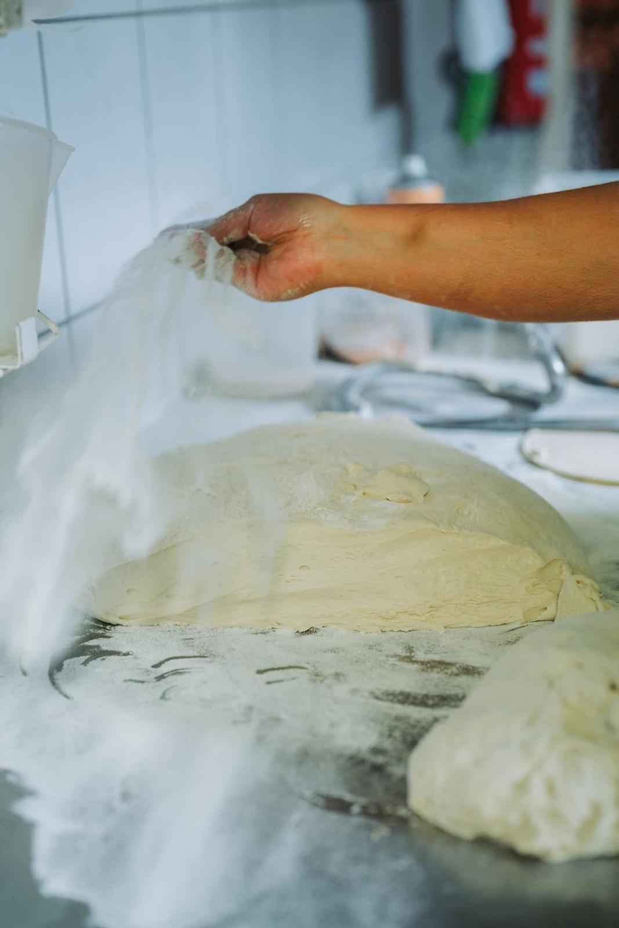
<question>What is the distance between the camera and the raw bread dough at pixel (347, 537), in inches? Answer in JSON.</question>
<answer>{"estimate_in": 50.3}</answer>
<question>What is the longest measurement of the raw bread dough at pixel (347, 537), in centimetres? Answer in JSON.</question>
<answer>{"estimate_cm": 41.0}</answer>
